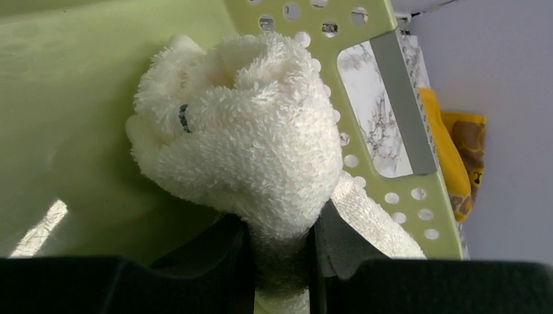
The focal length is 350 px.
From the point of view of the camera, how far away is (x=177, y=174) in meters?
0.102

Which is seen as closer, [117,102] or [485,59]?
[117,102]

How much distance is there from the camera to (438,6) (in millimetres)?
640

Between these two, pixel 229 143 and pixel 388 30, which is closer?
pixel 229 143

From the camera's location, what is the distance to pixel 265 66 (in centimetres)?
9.0

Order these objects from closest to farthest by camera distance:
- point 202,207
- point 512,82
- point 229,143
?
point 229,143, point 202,207, point 512,82

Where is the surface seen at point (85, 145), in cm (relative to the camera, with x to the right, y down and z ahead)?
(-6.2, -0.4, 11.6)

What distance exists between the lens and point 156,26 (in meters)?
0.145

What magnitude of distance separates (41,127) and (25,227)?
0.029 meters

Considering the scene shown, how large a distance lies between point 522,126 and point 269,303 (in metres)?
0.693

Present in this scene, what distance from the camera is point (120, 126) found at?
12.7cm

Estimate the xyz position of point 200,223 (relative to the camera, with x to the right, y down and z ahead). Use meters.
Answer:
(-0.032, 0.028, 0.150)

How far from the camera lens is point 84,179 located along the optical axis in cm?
11.5

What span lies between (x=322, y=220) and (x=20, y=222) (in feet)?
0.275

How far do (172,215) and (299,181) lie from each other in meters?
0.066

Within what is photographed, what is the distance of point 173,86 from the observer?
0.104 metres

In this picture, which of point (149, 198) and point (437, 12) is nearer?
point (149, 198)

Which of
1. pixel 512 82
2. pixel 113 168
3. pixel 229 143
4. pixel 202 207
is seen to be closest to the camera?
pixel 229 143

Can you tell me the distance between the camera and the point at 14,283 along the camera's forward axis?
0.112 ft

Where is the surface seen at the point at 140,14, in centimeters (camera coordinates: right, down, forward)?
(-5.4, -5.7, 14.0)

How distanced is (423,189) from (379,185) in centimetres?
2.4

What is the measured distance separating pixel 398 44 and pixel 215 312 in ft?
0.472

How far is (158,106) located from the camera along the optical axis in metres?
0.099
